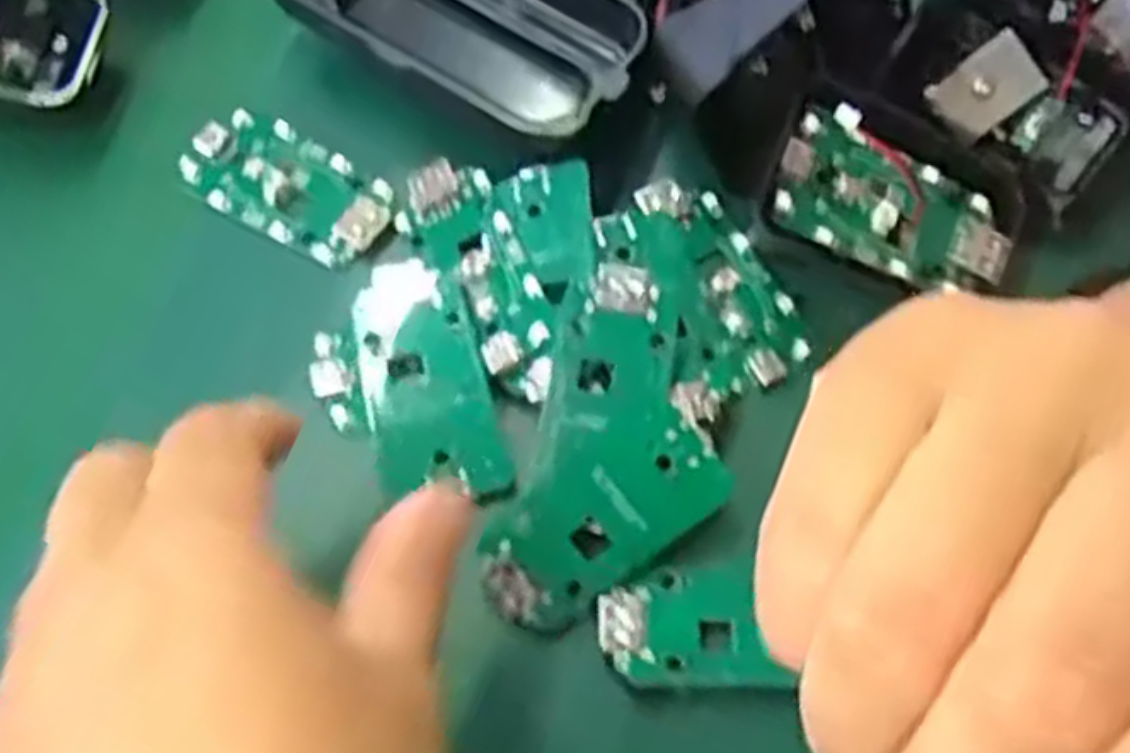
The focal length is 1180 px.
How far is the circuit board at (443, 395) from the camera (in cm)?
30.0
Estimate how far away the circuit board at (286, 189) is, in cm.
33.0
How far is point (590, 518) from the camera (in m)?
0.28
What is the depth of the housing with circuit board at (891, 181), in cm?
30.7
